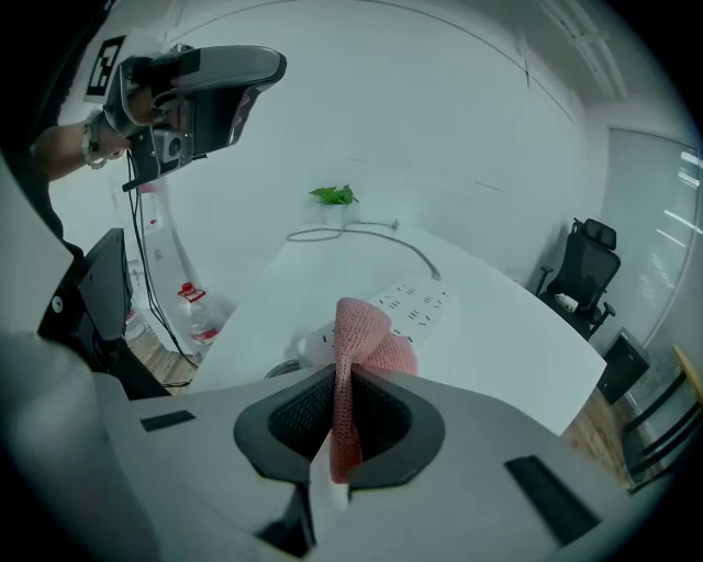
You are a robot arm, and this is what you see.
What is the distance between the camera and the point at (x=347, y=311) in centimetres? Number only. -> 12.2
Would you say the cloth at (x=359, y=343) or the strip at (x=410, y=306) is farther from the camera? -> strip
What depth would a depth sensor at the camera report for the point at (x=243, y=321) in centimetres? Number only. -> 20.4
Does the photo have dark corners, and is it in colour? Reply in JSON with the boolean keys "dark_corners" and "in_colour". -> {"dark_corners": true, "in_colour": true}
Looking at this photo, would you say the point at (x=475, y=187) is nearer to the camera than the point at (x=289, y=295)? -> No.
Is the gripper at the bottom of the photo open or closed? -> The gripper is closed on a piece of pink fabric.
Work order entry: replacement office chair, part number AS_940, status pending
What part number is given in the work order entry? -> AS_940
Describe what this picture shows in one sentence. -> A wide-angle view shows a gripper holding a pink cloth over a white table with a power strip and a small green plant, while a person's hand holds another device at the upper left and a black office chair stands to the right.
